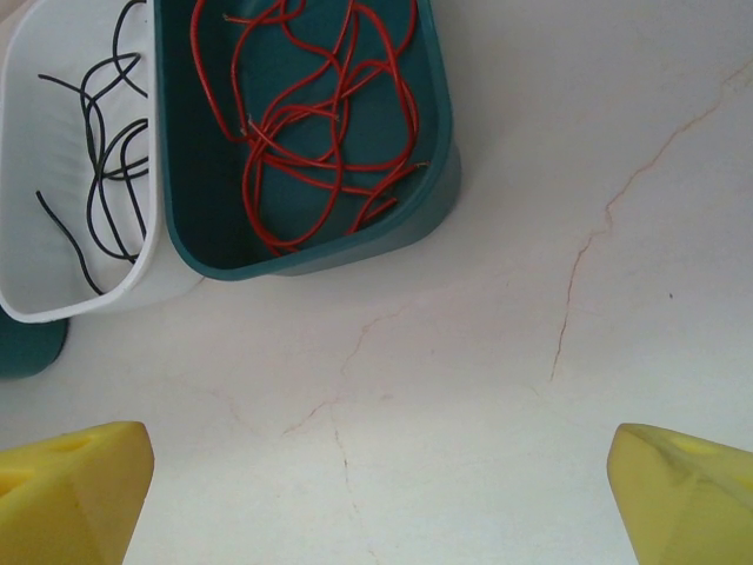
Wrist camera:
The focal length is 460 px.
(1) Say whether the dark teal tray at pixel <215, 240> is left of the gripper. Yes or no?
Solution: Yes
(2) If the hand keeps moving straight where it points, how far until the fingertips are level with the dark teal tray at pixel <215, 240>? Use mm.
Solution: The dark teal tray at pixel <215, 240> is 181 mm ahead.
